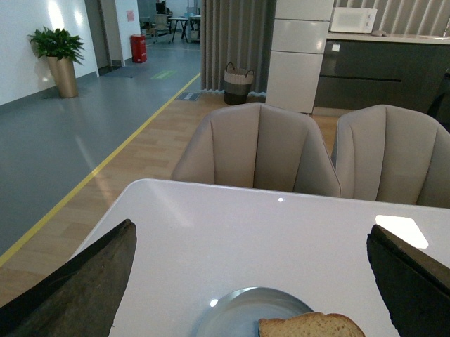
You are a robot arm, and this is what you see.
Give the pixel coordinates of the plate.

[235, 312]

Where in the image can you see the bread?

[313, 326]

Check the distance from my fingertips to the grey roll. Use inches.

No grey roll in view, so I can't say.

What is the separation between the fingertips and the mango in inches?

I can't tell, because I don't see any mango.

